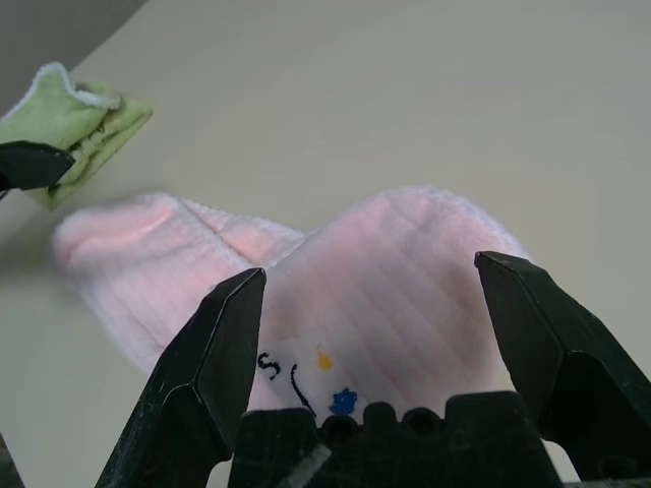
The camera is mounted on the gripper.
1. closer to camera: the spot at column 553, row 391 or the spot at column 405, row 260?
The spot at column 553, row 391
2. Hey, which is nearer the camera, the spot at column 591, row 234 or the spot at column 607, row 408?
The spot at column 607, row 408
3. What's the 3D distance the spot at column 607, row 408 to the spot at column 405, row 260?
About 10.3 cm
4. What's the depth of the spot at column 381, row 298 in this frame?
About 16.7 cm
